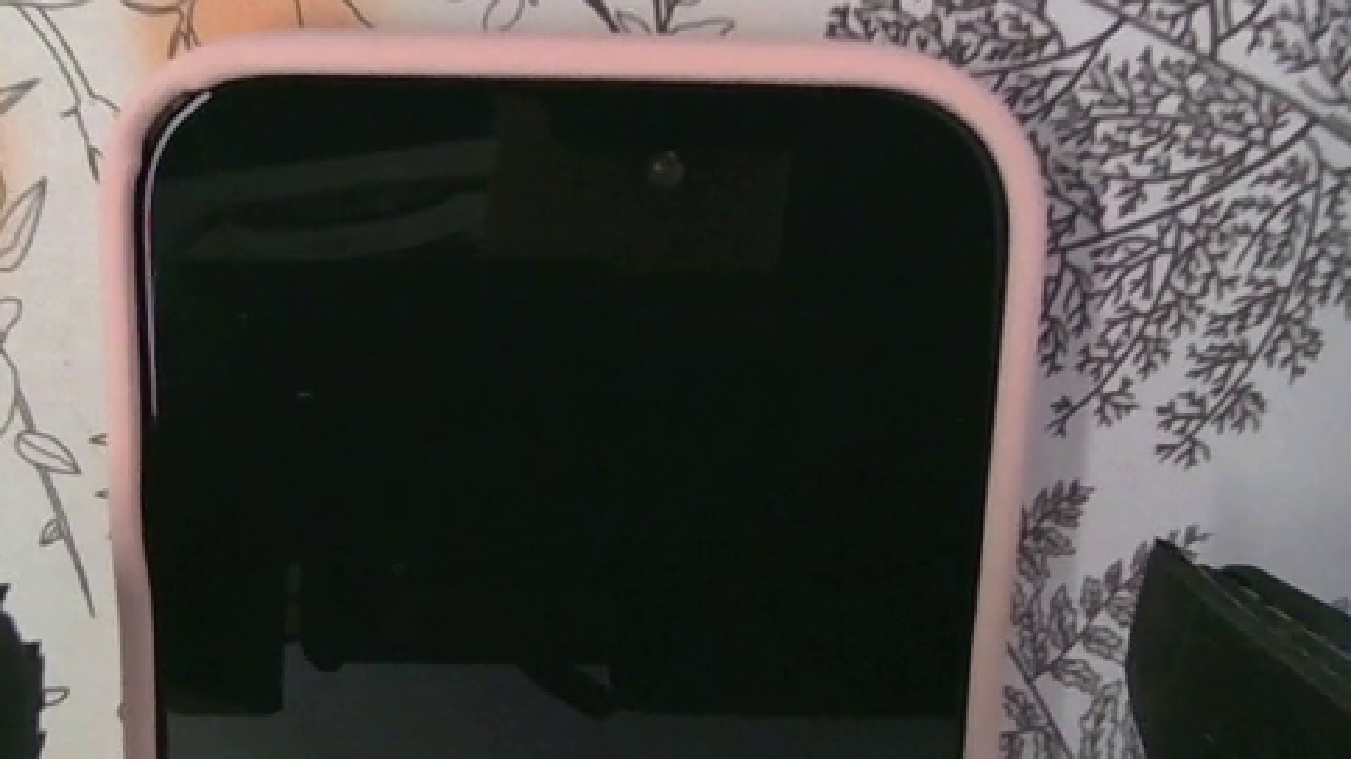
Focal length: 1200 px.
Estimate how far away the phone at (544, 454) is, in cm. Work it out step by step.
True span ≈ 7.5 cm
Edge pixels: (113, 456), (1020, 453)
Apparent span = sqrt((1020 - 113)^2 + (456 - 453)^2) = 907 px
Depth = focal length * true span / apparent span = 1200 * 7.5 / 907 = 9.9 cm
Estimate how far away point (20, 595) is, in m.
0.114
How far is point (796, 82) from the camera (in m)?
0.092
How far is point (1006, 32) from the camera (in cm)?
10.4
